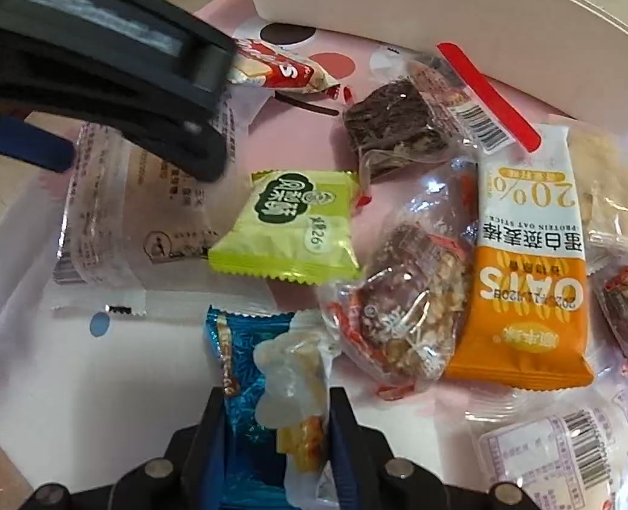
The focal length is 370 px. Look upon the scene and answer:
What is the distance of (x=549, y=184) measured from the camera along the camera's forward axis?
0.116 metres

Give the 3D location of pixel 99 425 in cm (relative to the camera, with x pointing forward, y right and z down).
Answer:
(11.6, -8.4, 6.5)

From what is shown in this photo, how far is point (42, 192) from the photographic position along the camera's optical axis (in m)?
0.174

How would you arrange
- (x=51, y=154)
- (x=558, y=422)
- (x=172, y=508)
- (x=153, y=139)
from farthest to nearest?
(x=51, y=154), (x=558, y=422), (x=153, y=139), (x=172, y=508)

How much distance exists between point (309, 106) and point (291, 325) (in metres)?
0.119

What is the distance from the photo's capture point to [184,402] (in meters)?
0.120

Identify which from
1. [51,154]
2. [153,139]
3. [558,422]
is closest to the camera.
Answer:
[153,139]

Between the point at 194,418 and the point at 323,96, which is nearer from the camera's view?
the point at 194,418

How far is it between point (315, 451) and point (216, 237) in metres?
0.070

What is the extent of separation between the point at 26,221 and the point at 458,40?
0.284 metres

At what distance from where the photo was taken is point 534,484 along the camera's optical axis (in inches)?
3.90

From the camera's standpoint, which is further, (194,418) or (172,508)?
(194,418)

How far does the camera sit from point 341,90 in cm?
18.5

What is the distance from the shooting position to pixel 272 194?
0.124m

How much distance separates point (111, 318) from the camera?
0.446ft

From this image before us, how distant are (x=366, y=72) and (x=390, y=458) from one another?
0.192m

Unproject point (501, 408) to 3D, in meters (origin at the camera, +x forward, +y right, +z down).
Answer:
(0.113, 0.070, 0.053)

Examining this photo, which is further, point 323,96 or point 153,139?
point 323,96

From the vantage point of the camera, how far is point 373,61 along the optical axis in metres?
0.197

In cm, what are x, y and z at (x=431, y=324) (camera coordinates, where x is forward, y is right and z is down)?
(11.0, 3.7, 2.1)

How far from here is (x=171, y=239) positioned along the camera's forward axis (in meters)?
0.111

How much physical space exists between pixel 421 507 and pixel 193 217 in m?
0.101

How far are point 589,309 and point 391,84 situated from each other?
5.24 inches
